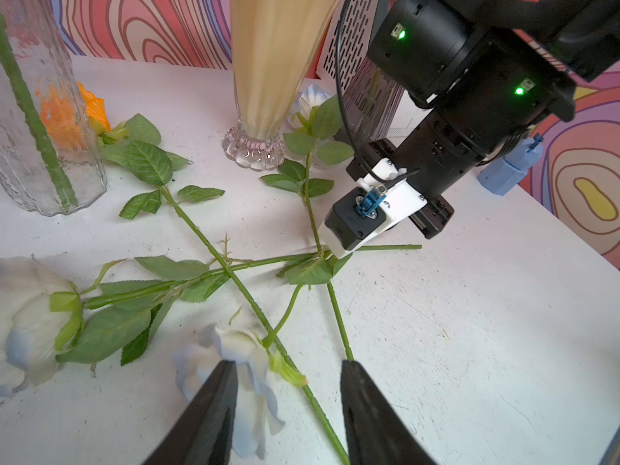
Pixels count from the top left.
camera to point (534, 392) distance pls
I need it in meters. about 0.290 meters
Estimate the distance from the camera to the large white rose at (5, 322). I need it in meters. about 0.125 meters
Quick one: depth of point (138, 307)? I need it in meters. about 0.188 meters
